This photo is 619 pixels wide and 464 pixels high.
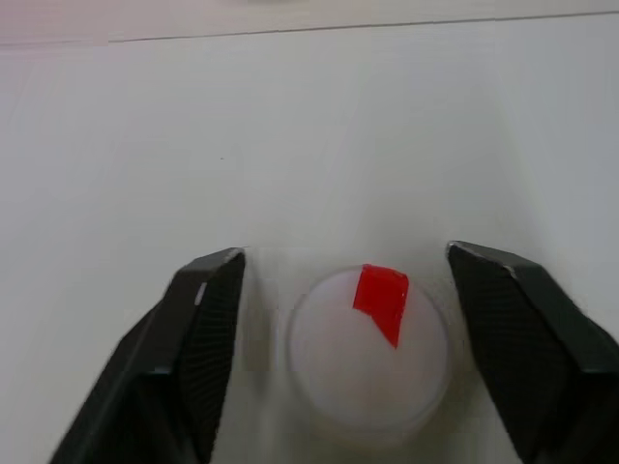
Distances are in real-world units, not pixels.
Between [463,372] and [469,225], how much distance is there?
0.041 metres

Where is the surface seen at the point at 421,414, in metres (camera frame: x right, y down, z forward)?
(0.023, 0.039, 0.079)

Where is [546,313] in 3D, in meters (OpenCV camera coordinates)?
(0.040, 0.015, 0.063)

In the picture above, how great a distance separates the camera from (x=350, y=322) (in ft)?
0.294

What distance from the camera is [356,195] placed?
4.60 inches

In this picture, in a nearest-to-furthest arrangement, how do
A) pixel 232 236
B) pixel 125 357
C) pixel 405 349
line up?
pixel 125 357 < pixel 405 349 < pixel 232 236

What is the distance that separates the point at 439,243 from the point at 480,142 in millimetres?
44

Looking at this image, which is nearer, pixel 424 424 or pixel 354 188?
pixel 424 424

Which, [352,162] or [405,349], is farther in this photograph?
[352,162]

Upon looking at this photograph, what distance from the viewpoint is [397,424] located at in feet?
0.256

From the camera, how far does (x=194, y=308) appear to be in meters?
0.066

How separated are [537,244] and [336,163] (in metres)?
0.063

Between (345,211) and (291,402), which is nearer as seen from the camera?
(291,402)

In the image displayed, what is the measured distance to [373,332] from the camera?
0.288ft

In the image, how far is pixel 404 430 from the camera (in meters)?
0.078

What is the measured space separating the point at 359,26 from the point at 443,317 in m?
0.129

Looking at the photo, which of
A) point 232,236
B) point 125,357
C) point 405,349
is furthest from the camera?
point 232,236

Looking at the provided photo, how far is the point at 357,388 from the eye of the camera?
0.269 ft

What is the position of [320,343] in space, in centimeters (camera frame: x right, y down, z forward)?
(0.3, 2.7, 8.8)

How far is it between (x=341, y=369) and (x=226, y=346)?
0.086 ft

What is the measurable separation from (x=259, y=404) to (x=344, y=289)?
33 millimetres

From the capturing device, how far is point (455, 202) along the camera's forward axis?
11.3cm

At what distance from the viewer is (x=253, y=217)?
114 mm
